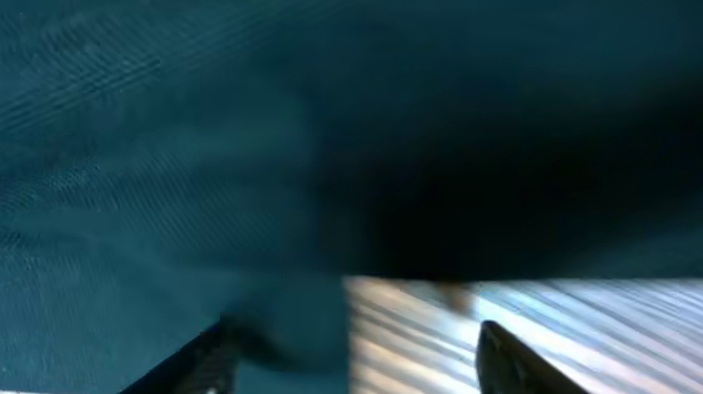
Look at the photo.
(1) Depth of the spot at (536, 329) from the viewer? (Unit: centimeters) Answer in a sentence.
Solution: Measured from the camera, the spot at (536, 329) is 10.5cm away.
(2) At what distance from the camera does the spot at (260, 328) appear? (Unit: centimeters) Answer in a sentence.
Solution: The distance between the lens and the spot at (260, 328) is 10.8cm.
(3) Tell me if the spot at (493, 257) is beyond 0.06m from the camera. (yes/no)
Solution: yes
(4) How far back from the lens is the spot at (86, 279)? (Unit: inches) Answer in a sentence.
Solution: The range from the camera to the spot at (86, 279) is 4.1in.
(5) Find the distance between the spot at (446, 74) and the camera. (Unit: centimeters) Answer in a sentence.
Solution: In this image, the depth of the spot at (446, 74) is roughly 8.3cm.
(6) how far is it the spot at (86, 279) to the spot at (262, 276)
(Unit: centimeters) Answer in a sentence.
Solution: The 3D distance between the spot at (86, 279) and the spot at (262, 276) comes to 4.6cm.
